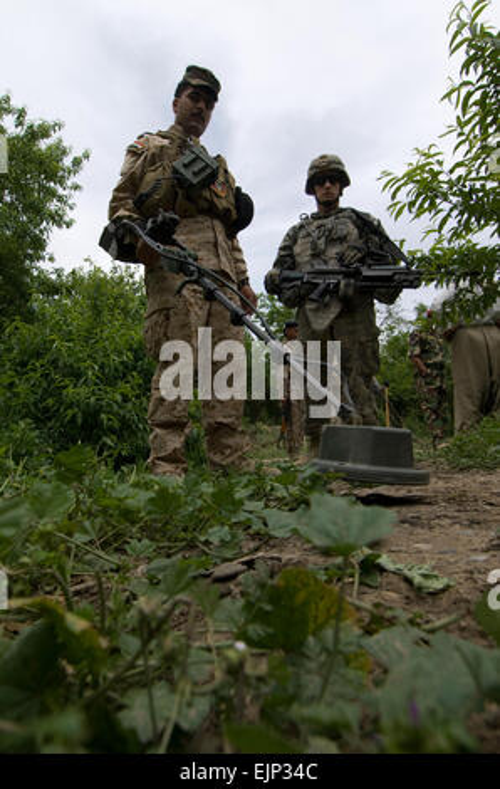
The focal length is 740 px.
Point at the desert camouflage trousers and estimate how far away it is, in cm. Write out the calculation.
Pixel: (177, 410)
Endpoints: (183, 472), (188, 286)
Span in the image = sqrt((188 - 183)^2 + (472 - 286)^2) = 186 px
Actual span: about 82.0 cm
Depth = focal length * actual span / span in the image = 740 * 82.0 / 186 = 326.2 cm
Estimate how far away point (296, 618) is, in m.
1.343
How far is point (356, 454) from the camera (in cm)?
230.5
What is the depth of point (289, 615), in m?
1.345
